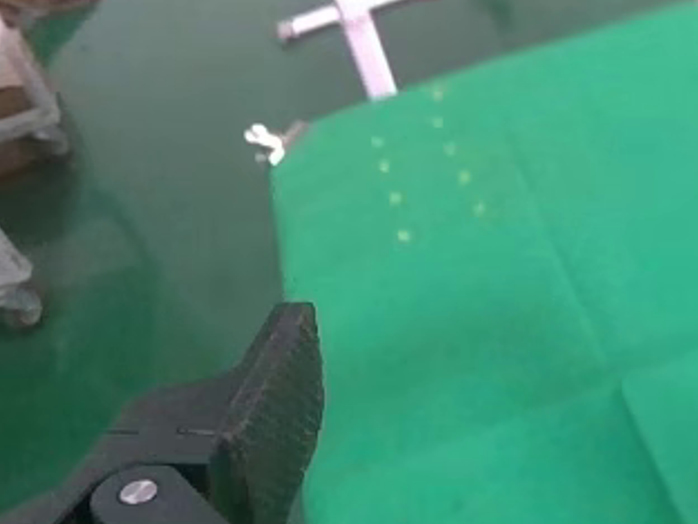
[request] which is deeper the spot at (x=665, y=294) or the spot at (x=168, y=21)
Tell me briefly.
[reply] The spot at (x=168, y=21) sits farther back.
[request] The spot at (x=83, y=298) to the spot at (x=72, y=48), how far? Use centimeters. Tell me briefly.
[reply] Approximately 104 cm.
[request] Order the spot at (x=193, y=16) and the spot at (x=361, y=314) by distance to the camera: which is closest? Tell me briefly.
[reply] The spot at (x=361, y=314) is nearer the lens.
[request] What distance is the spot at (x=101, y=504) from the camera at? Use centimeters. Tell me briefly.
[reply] 11 cm from the camera.
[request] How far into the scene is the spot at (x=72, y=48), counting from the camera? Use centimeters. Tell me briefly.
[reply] Close to 264 cm.
